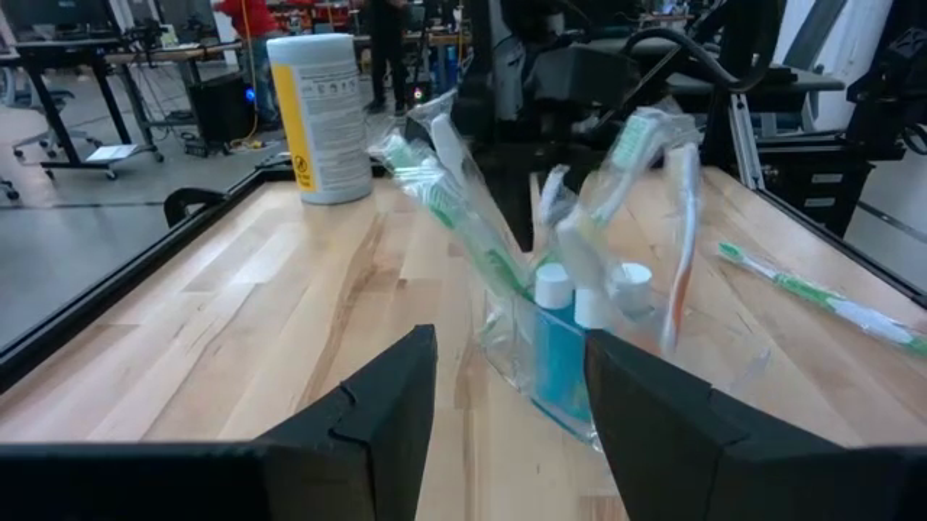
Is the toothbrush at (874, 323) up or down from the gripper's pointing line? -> Down.
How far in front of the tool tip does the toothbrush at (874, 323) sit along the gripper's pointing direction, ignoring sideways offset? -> 23 cm.
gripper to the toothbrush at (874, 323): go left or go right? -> Right.
